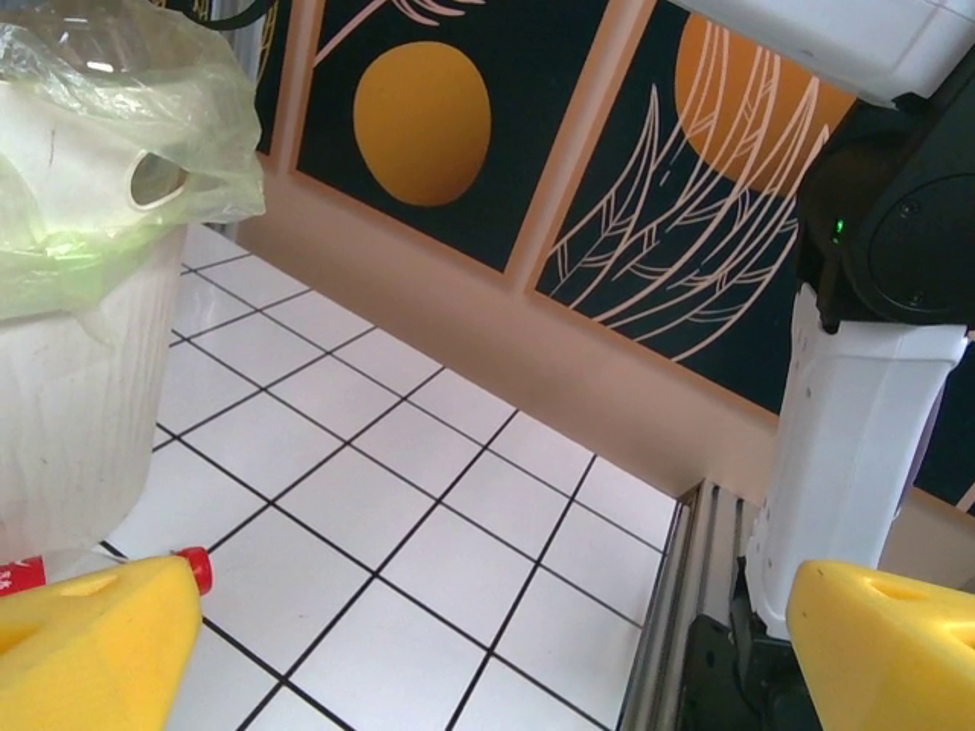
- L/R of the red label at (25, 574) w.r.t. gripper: left
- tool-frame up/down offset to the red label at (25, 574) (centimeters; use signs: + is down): 15.7
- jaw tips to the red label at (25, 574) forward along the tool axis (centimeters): 15.5
